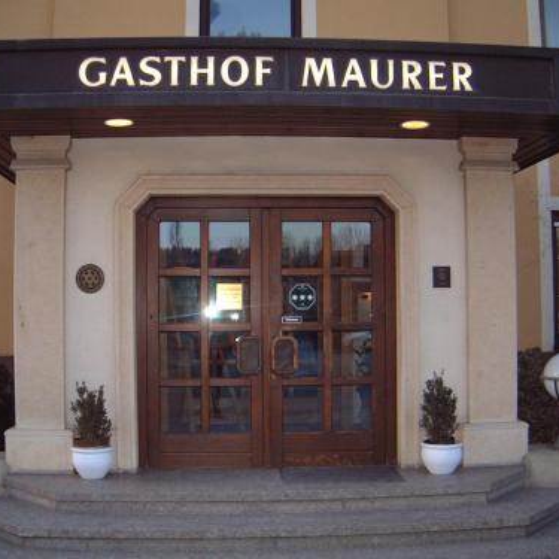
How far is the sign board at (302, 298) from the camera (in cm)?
673.4
